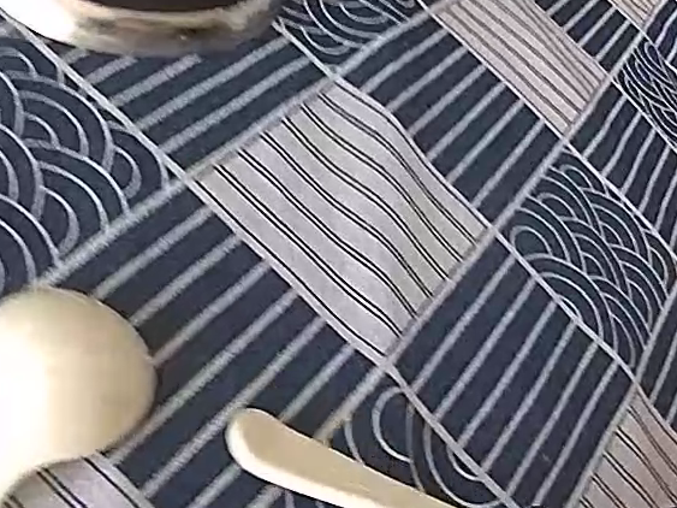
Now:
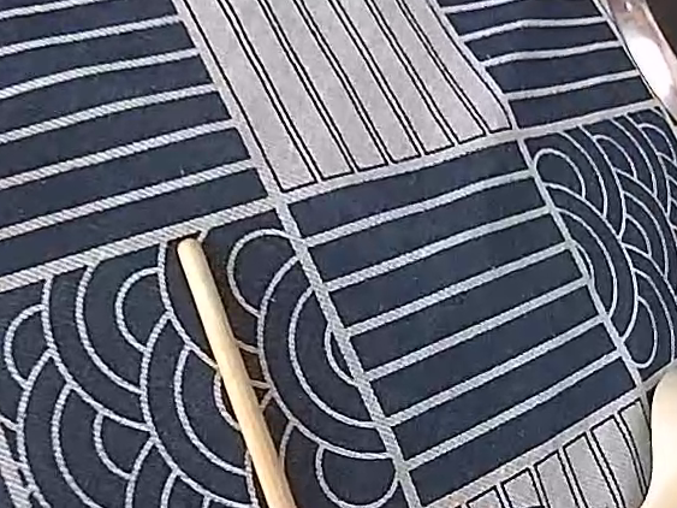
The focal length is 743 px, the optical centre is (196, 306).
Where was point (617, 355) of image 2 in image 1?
out of view
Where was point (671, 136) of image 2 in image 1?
[31, 52]
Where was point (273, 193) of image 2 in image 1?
out of view
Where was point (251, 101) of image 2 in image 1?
out of view
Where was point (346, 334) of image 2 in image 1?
out of view
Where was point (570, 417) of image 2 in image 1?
out of view
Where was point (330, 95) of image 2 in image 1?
out of view
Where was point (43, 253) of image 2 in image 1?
out of view
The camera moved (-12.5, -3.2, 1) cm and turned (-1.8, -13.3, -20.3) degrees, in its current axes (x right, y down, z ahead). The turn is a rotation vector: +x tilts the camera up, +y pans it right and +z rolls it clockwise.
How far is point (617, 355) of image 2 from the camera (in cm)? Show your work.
Match in image 1: out of view, so can't triangulate
Estimated depth ≈ 17.0 cm
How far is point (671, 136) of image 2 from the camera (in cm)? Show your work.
Match in image 1: (31, 52)
Lens distortion: too large to triangulate
Estimated depth ≈ 20.0 cm
